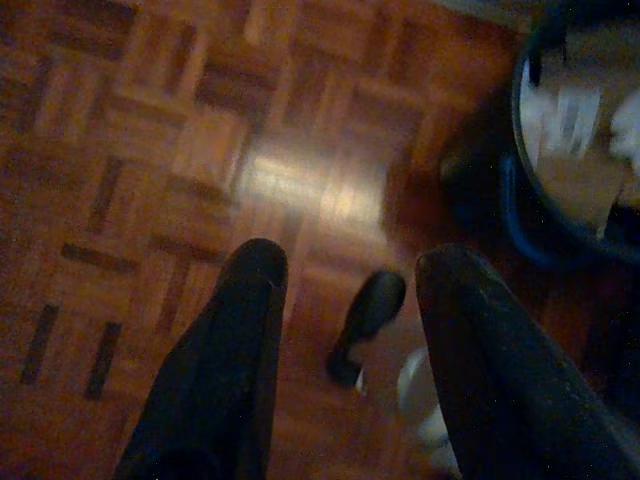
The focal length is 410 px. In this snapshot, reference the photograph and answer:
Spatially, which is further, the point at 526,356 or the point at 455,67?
the point at 455,67

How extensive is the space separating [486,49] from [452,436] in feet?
2.515

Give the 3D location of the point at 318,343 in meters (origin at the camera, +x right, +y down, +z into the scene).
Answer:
(-0.008, 0.162, 0.638)

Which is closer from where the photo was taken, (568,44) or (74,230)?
(568,44)

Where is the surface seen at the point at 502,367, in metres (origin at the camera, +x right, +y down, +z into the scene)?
(0.027, 0.019, 0.061)

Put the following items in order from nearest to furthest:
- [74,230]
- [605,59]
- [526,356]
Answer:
1. [526,356]
2. [605,59]
3. [74,230]

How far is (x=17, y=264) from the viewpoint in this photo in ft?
2.006

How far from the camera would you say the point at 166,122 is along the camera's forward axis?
64.7 cm

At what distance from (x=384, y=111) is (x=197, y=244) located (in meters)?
0.376

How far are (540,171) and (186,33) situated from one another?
57.3 cm

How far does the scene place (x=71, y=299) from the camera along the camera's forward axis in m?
0.613

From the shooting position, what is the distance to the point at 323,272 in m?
0.644

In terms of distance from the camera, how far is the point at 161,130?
647 mm

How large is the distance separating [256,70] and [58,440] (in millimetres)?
648

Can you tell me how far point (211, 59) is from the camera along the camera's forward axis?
2.147ft

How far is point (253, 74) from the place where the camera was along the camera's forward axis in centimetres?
66.2

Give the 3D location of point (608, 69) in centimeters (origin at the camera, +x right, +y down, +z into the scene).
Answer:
(32.1, -19.4, 44.9)

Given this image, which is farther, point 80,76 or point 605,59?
point 80,76

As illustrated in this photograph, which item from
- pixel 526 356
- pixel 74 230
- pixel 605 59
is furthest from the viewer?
pixel 74 230

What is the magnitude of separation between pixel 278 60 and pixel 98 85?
0.293 m

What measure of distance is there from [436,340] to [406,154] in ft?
2.016

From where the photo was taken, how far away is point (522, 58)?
0.416 metres

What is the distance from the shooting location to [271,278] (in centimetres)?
8.0
